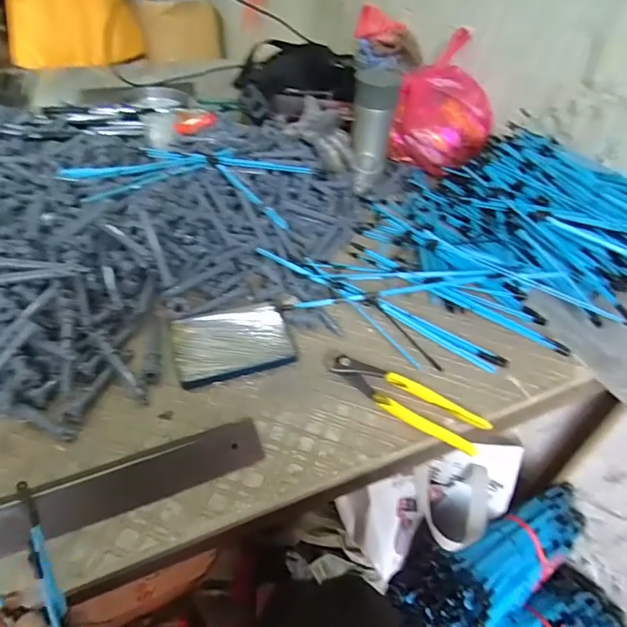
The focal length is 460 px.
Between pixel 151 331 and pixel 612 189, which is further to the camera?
pixel 612 189

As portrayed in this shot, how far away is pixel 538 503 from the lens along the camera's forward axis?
0.774 m

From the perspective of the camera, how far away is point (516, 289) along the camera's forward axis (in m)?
0.566

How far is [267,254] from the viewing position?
59.2cm

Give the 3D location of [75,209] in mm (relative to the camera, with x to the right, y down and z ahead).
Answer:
(-283, -124, 548)

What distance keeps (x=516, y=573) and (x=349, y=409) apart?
1.528 feet

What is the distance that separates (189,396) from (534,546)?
61.1 cm

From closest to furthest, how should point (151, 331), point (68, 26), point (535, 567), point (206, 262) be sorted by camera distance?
point (151, 331)
point (206, 262)
point (535, 567)
point (68, 26)

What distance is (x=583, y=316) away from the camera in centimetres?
55.6

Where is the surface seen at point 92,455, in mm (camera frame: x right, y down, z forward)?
(-200, 129, 416)

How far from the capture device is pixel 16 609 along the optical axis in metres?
0.228

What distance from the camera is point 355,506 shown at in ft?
2.796

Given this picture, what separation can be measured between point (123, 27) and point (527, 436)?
6.382 ft

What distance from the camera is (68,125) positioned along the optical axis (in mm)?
778

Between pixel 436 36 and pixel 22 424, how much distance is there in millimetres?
963

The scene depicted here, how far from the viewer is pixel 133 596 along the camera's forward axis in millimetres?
857

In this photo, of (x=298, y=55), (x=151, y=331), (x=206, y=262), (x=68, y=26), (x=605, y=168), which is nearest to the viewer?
(x=151, y=331)

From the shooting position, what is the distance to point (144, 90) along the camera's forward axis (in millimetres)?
994

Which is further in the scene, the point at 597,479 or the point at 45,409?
the point at 597,479

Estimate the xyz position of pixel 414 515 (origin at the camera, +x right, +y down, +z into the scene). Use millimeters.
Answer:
(173, 346, 788)

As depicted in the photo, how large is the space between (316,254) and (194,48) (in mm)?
1771

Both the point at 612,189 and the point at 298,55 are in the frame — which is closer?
the point at 612,189

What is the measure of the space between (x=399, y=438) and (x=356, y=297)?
178 millimetres
